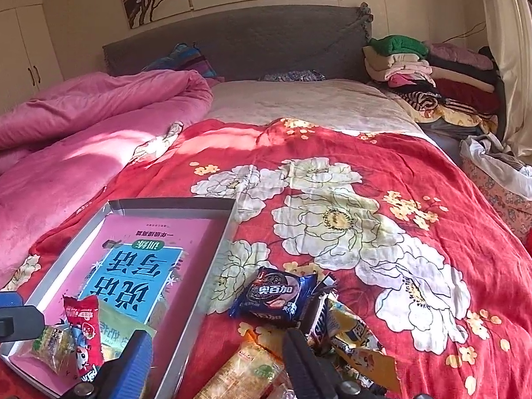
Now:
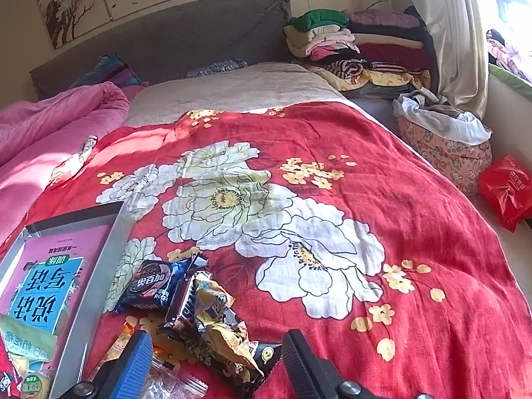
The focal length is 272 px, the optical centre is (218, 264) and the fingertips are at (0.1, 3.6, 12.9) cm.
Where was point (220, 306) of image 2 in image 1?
[363, 331]
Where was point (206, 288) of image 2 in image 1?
[342, 310]
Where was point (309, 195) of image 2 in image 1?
[415, 234]
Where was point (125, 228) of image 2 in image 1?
[233, 228]
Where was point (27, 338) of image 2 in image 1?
[116, 326]
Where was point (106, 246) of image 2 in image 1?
[221, 244]
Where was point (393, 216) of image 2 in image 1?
[480, 268]
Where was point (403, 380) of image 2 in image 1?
out of view
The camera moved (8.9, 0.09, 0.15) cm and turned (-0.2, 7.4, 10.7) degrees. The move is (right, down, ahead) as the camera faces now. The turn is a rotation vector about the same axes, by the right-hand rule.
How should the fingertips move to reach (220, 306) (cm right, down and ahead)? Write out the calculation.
Same point in image 1: (363, 331)
Lens distortion: too large to triangulate
Estimated depth ≈ 18.7 cm
Right of the camera = (x − centre x) × depth / focal length = (220 − 218) × 18.7 / 272 = 0.1 cm
Down from the camera = (y − centre y) × depth / focal length = (306 − 264) × 18.7 / 272 = 2.9 cm
Offset = (right, down, depth) − fingertips = (0.1, 2.9, 18.7) − (0.1, 3.6, 12.9) = (0.0, -0.7, 5.8) cm
If I closed now, would that point be between the fingertips? no
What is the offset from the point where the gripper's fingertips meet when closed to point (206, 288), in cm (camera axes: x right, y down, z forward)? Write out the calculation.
Same point in image 1: (342, 310)
Lens distortion: too large to triangulate
Estimated depth ≈ 21.4 cm
Right of the camera = (x − centre x) × depth / focal length = (206 − 218) × 21.4 / 272 = -0.9 cm
Down from the camera = (y − centre y) × depth / focal length = (288 − 264) × 21.4 / 272 = 1.9 cm
Offset = (right, down, depth) − fingertips = (-0.9, 1.9, 21.4) − (0.1, 3.6, 12.9) = (-1.0, -1.7, 8.5) cm
If I closed now, would that point be between the fingertips? no
